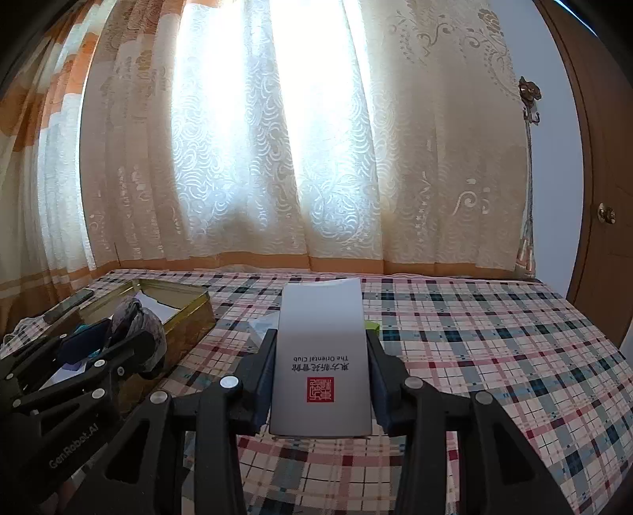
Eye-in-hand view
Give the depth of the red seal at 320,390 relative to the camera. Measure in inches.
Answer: 3.5 in
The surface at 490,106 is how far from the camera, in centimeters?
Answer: 28.3 cm
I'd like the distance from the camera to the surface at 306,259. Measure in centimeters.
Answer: 48.4 cm
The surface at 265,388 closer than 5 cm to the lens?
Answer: No
